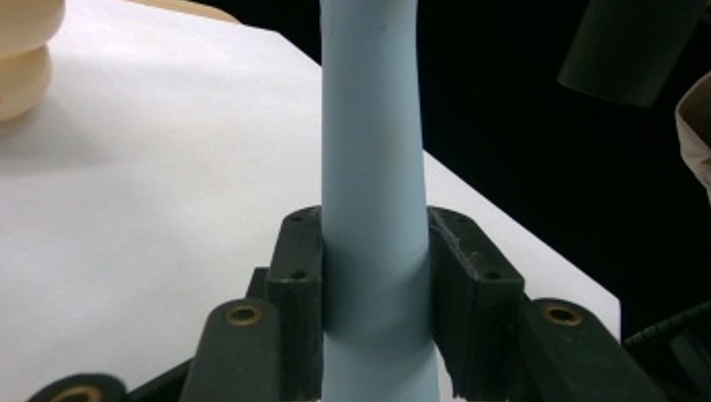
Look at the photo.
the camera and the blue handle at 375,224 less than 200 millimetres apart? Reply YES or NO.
YES

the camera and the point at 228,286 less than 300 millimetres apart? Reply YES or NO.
YES

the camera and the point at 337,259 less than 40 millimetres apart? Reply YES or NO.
NO

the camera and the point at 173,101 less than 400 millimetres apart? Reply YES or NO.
YES

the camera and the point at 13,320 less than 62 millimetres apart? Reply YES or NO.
NO

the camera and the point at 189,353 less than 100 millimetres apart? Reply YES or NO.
NO

